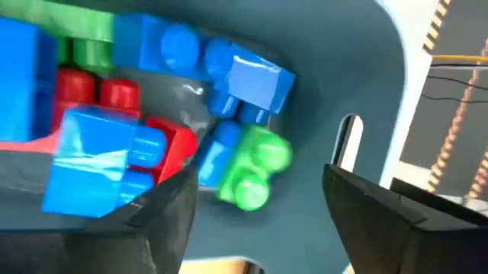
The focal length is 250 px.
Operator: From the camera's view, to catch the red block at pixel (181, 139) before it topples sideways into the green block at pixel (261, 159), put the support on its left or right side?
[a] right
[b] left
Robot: [a] right
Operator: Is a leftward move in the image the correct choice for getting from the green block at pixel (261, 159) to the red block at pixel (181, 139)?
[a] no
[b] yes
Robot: [b] yes
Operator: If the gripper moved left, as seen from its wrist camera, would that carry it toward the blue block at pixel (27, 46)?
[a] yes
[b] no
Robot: [a] yes
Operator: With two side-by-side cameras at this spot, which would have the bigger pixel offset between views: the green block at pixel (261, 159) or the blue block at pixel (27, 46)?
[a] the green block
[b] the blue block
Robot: [b] the blue block
